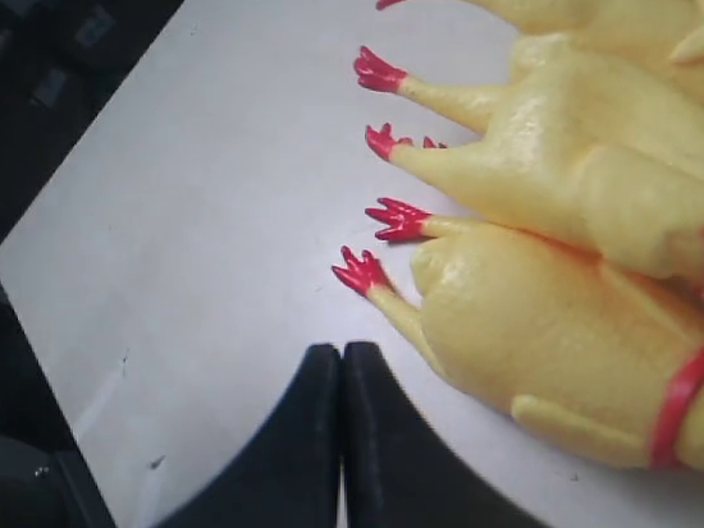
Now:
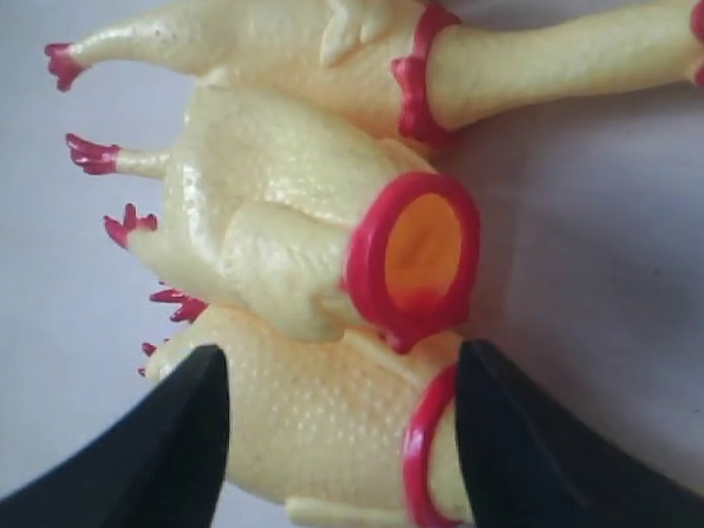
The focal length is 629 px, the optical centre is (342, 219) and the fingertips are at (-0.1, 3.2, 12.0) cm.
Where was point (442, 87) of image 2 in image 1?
out of view
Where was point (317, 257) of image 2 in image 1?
[690, 202]
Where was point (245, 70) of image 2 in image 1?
[587, 43]
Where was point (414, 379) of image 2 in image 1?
[687, 339]
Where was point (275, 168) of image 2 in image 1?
[639, 124]
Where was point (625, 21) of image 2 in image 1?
out of view
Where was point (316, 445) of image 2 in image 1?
[576, 362]
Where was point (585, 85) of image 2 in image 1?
out of view
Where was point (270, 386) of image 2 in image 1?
[543, 302]
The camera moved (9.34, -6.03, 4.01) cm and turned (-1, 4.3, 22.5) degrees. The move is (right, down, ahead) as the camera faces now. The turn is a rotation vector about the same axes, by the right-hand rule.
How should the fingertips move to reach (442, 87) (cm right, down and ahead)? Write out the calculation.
In image 1: out of view, so can't triangulate
Depth by eye ≈ 23.1 cm
Right of the camera = (x - centre x) · depth / focal length = (442 - 342) · 23.1 / 629 = 3.7 cm
Down from the camera = (y - centre y) · depth / focal length = (87 - 219) · 23.1 / 629 = -4.8 cm
From the fingertips = (right, down, depth) - fingertips = (3.7, -4.8, 23.1) - (-0.1, 3.2, 12.0) = (3.8, -8.0, 11.1) cm
Between the fingers? no
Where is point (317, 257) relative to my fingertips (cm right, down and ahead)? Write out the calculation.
In image 1: (690, 202)
Lens distortion: small
Corrected for the turn = (690, 202) rotated by (1, -4.3, -22.5) degrees = (599, 74)
Shift in x = 599 - 317 = 282 px
Pixels from centre = 599 - 342 = 257 px
Depth = (focal length · move right - pixels from centre · move ahead) / shift = (629 · 9.34 - 257 · 4.01) / 282 = (5874.86 - 1030.57) / 282 = 4844.29 / 282 = 17.2 cm
Right of the camera = (x - centre x) · depth / focal length = (317 - 342) · 17.2 / 629 = -0.7 cm
Down from the camera = (y - centre y) · depth / focal length = (257 - 219) · 17.2 / 629 = 1.0 cm
From the fingertips = (right, down, depth) - fingertips = (-0.7, 1.0, 17.2) - (-0.1, 3.2, 12.0) = (-0.6, -2.2, 5.2) cm
Between the fingers? no
